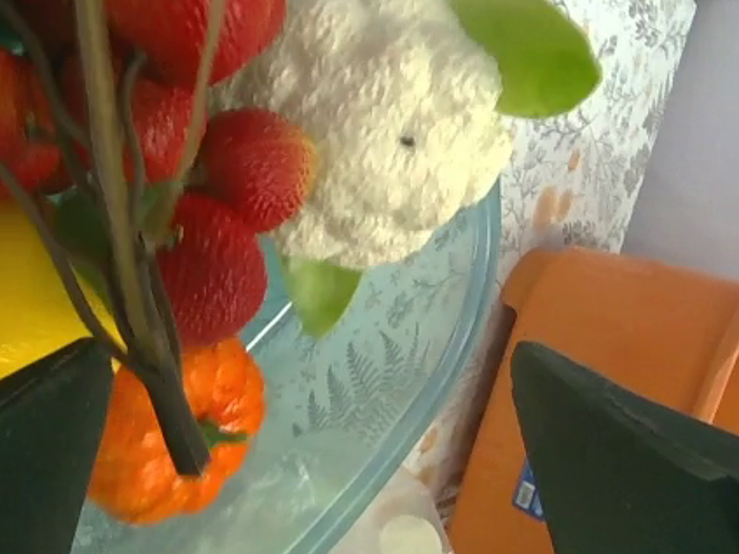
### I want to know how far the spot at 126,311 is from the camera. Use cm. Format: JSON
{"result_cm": 13.6}

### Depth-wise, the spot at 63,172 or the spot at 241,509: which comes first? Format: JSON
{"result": "spot at 63,172"}

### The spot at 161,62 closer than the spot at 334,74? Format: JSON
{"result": true}

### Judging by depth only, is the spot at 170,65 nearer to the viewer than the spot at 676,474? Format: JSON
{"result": false}

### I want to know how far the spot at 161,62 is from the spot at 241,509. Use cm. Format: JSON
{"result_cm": 21.0}

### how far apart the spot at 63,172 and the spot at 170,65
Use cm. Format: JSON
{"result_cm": 3.5}

